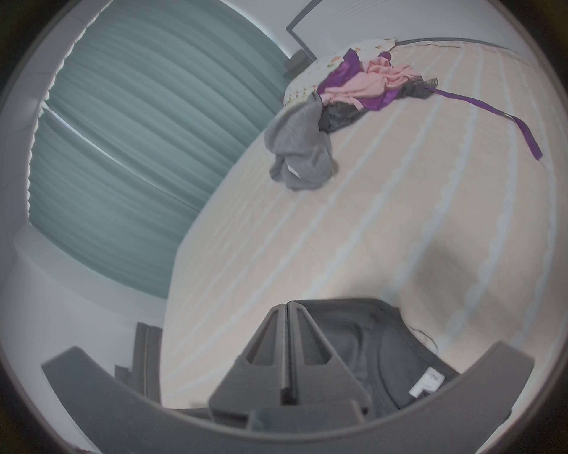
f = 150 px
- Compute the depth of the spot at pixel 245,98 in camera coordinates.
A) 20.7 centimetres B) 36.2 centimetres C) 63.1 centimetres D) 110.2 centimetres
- D
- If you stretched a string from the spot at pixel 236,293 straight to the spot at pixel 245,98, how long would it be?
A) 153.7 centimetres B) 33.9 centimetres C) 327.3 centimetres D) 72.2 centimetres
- A
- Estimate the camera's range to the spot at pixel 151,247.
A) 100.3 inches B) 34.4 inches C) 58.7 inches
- C
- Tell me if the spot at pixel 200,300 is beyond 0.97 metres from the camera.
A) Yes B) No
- B
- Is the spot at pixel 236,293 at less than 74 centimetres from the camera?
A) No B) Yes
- B
